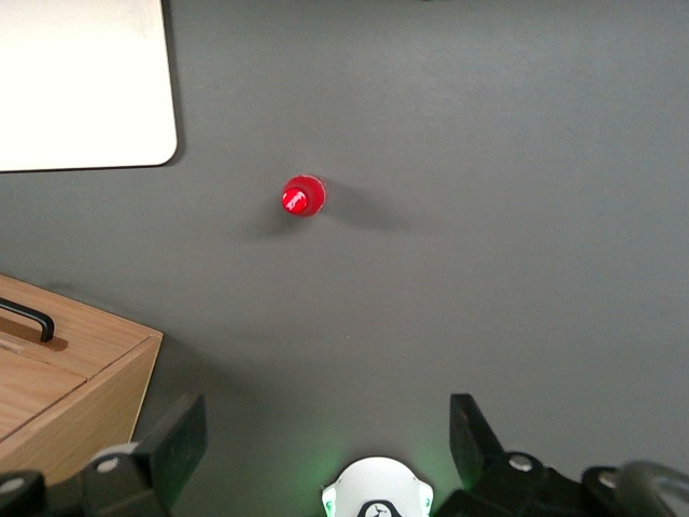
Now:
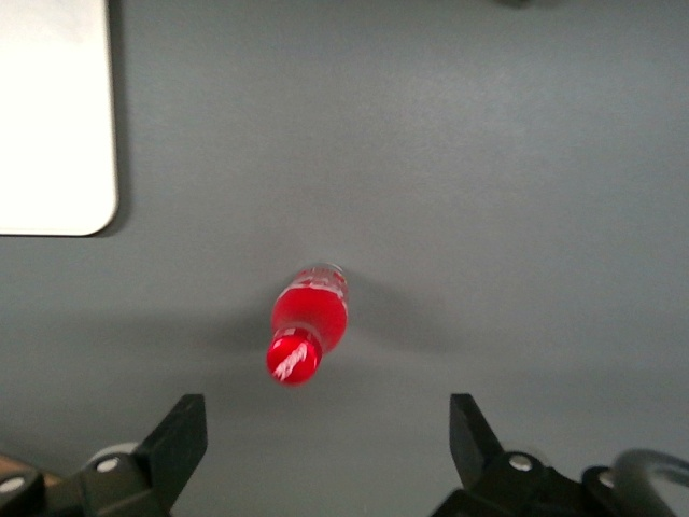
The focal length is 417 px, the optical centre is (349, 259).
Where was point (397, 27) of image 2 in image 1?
[349, 18]
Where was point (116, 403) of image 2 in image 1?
[183, 274]
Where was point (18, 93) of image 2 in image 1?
[109, 73]
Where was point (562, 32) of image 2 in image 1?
[455, 16]
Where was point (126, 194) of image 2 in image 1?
[181, 137]
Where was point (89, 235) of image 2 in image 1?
[159, 165]
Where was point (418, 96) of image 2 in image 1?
[365, 63]
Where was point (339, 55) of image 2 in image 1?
[313, 38]
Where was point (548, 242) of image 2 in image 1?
[453, 155]
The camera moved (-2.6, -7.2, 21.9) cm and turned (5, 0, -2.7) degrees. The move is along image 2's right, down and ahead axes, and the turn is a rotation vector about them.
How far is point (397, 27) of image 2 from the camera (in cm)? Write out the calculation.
Match in image 1: (349, 18)
Lens distortion: small
Without the rotation = (349, 18) rotated by (-5, 0, 2.7) degrees = (359, 65)
Disparity in x = 359 - 397 = -38 px
Pixels from centre = 359 - 349 = 10 px
Depth = (focal length * move right - pixels from centre * move ahead) / disparity = (417 * (-2.6) - 10 * 21.9) / (-38) = (-1084.2 - 219) / (-38) = -1303.2 / (-38) = 34.3 cm
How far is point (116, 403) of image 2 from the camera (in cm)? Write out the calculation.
Match in image 1: (183, 274)
Lens distortion: small
Without the rotation = (183, 274) rotated by (-5, 0, 2.7) degrees = (181, 303)
Disparity in y = 303 - 403 = -100 px
Pixels from centre = 303 - 259 = 44 px
Depth = (focal length * move down - pixels from centre * move ahead) / disparity = (417 * (-7.2) - 44 * 21.9) / (-100) = (-3002.4 - 963.6) / (-100) = -3966 / (-100) = 39.7 cm
